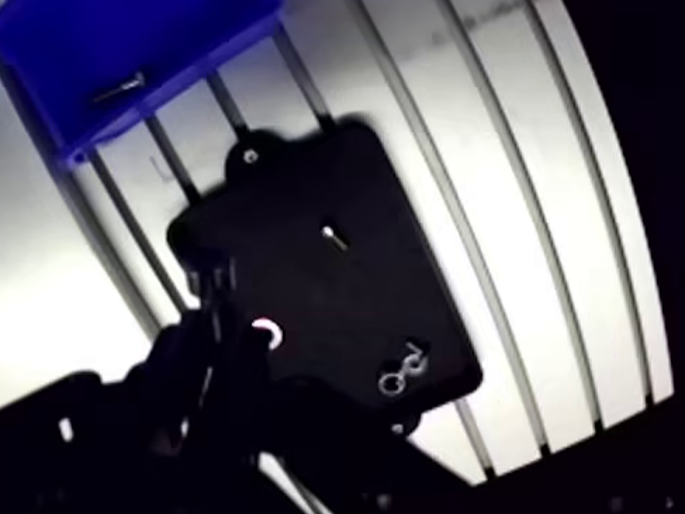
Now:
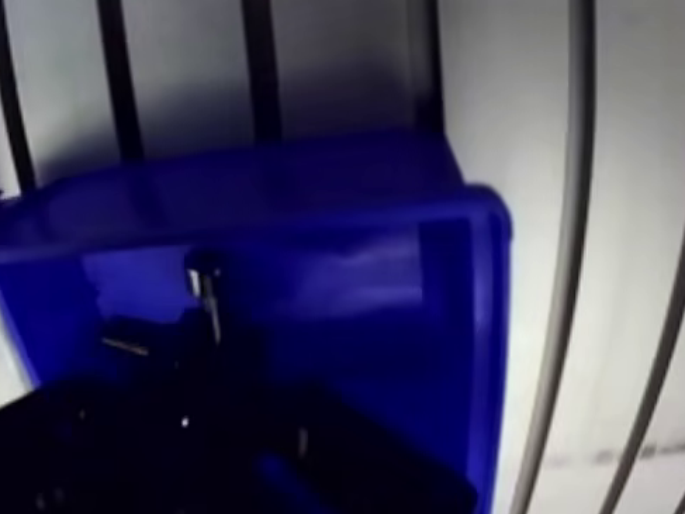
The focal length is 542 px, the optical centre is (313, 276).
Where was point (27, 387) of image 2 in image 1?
[54, 176]
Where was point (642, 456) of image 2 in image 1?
[471, 31]
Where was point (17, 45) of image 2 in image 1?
out of view
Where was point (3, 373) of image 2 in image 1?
[37, 174]
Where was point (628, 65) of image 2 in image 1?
out of view
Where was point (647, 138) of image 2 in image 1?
out of view
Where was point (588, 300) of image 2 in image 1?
out of view
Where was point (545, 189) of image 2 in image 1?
out of view
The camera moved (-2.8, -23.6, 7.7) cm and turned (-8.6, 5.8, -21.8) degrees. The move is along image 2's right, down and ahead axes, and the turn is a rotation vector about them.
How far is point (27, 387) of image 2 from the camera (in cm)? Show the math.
In image 1: (54, 176)
Lens distortion: too large to triangulate
Depth by eye ~ 22.4 cm
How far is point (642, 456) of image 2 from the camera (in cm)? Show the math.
In image 1: (471, 31)
Lens distortion: too large to triangulate
Depth by eye ~ 20.8 cm
